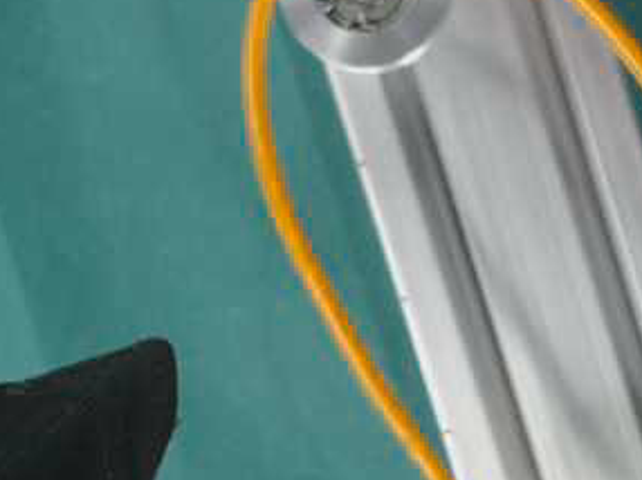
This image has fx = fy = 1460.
From the camera's point of view, is pixel (324, 50) more than 400 mm away?
no
From the camera's point of view, is pixel (263, 357) more than 170 mm away?
yes
From the camera's point of view, is pixel (411, 39) more than 210 mm away?
yes
From the camera's point of view, is pixel (257, 142) more than 610 mm away?
no
From the camera's point of view, is pixel (564, 241) more than 120 mm away?
yes
From the camera's point of view, is pixel (456, 234) more than 700 mm away?
no
